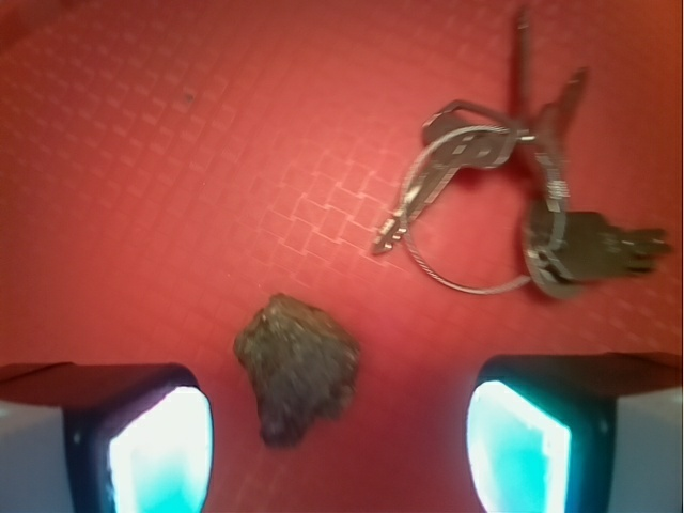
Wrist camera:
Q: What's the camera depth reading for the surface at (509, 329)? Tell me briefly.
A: It's about 112mm away.
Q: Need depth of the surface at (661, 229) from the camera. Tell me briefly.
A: It's roughly 111mm from the lens.
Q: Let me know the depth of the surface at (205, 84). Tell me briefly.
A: Its depth is about 121mm.
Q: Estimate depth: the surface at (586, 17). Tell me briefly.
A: Somewhere near 117mm.
